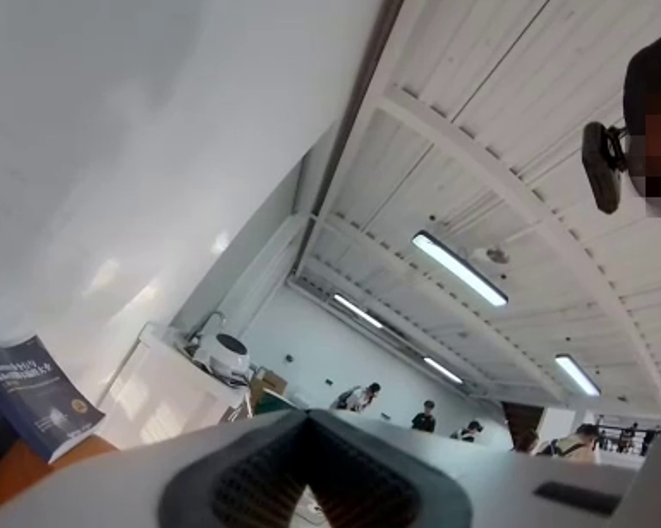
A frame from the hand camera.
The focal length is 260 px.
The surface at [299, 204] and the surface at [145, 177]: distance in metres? Roughly 2.54 m.
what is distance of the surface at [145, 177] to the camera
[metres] Somewhere near 0.51 m.
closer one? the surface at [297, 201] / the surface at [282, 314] Going with the surface at [297, 201].
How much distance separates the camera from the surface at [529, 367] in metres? 3.49 m, roughly.
